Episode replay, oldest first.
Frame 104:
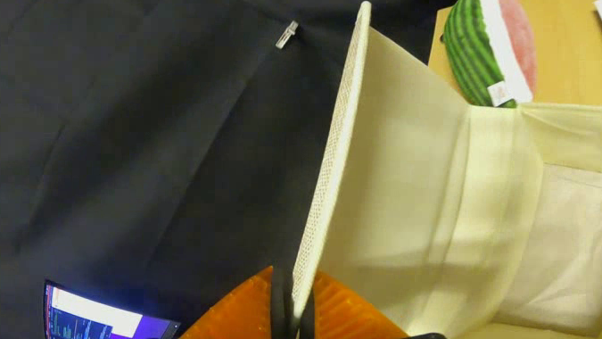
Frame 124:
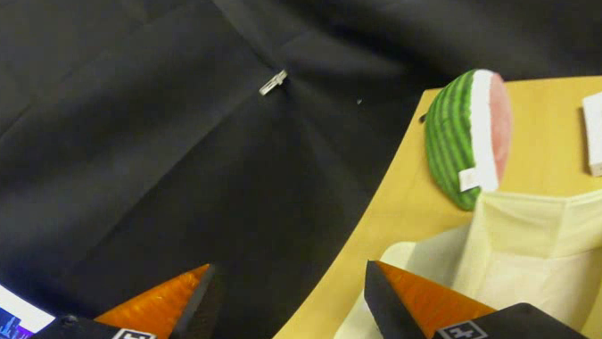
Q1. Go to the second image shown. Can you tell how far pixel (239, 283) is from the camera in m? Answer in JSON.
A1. {"answer_m": 0.862}

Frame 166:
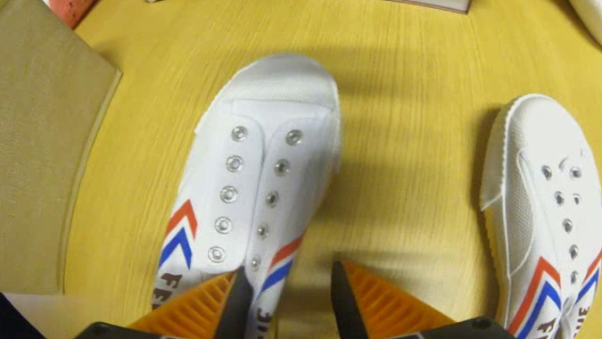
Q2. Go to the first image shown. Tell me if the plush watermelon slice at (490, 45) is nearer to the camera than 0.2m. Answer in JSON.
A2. {"answer": false}

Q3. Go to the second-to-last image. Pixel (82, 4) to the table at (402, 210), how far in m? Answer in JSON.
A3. {"answer_m": 1.037}

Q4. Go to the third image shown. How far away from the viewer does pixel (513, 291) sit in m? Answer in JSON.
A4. {"answer_m": 0.114}

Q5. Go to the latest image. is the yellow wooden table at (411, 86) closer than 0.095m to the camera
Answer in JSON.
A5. {"answer": false}

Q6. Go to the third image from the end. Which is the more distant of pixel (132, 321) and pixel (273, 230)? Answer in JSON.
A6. {"answer": "pixel (273, 230)"}

